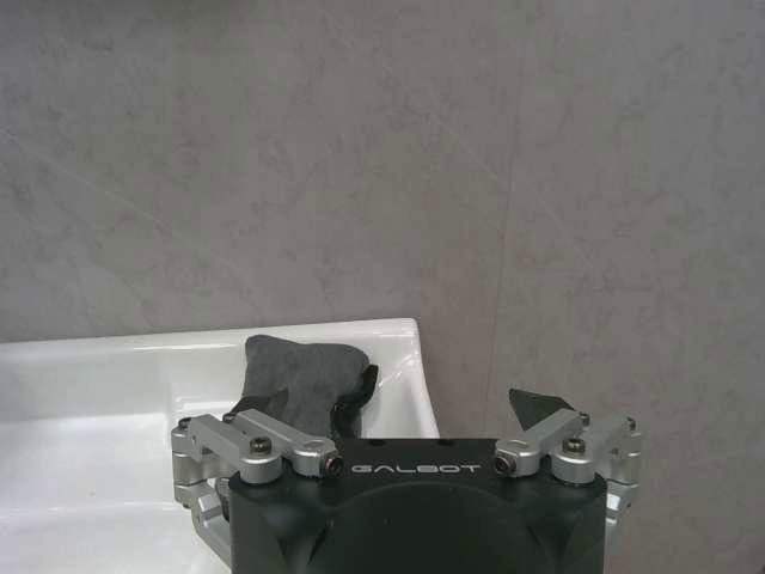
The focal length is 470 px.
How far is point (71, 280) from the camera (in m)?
0.392
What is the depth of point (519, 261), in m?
0.434
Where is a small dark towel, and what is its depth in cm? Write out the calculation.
Position in the image: (314, 388)
Edge pixels: (247, 373), (370, 398)
Span in pixels = √((370 − 247)² + (398 − 373)²) = 126 px
Physical span ≈ 10.2 cm
Distance from the camera = focal length × physical span ÷ span in pixels = 470 × 10.2 ÷ 126 = 38.0 cm
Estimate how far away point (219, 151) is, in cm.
35.8
